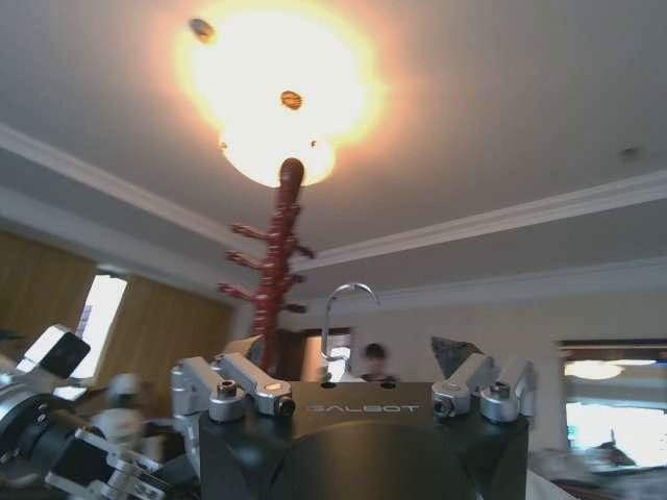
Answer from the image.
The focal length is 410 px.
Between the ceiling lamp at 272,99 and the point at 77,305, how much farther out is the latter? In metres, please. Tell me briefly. That's about 2.2 meters.
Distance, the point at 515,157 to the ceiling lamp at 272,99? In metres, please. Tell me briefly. approx 1.5 meters
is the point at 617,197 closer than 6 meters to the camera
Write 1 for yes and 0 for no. 1
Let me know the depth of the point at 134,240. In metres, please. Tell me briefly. Its depth is about 4.4 meters.
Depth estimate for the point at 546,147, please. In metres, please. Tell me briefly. It's about 2.3 meters away.
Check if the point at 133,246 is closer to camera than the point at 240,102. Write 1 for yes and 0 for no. 0
